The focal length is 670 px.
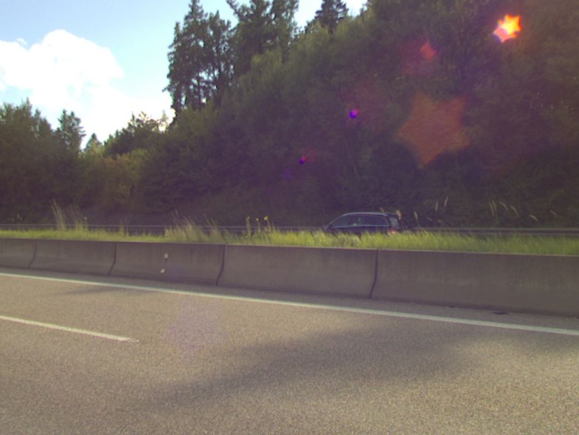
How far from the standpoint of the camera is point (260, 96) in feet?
134

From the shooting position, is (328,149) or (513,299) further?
(328,149)

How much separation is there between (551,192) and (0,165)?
4542 centimetres

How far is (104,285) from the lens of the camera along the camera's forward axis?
1367 centimetres

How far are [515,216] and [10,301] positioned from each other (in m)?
25.0

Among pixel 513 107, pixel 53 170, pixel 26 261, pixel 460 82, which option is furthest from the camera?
pixel 53 170

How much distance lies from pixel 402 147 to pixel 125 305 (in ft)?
85.6

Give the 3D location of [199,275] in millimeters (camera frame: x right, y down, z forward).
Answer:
(-1854, 1165, 13620)

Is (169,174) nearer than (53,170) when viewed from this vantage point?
Yes

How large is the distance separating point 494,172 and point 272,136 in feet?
42.0

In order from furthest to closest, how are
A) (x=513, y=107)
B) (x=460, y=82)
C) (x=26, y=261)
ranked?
(x=460, y=82), (x=513, y=107), (x=26, y=261)

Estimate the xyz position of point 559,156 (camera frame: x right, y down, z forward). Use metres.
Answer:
(12.11, -2.68, 31.04)

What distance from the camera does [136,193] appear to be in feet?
164

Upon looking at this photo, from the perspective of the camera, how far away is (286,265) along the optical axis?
12.4m

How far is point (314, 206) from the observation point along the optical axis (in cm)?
4125

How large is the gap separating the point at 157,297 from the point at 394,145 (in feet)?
79.9

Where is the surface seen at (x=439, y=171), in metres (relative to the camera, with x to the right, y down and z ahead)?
(7.67, -2.34, 35.14)

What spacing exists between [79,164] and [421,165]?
35.3m

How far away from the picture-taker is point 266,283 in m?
12.5

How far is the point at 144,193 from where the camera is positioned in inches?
1922

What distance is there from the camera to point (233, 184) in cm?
4684

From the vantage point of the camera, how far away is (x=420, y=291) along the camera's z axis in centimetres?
1069

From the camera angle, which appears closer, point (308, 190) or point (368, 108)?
point (368, 108)
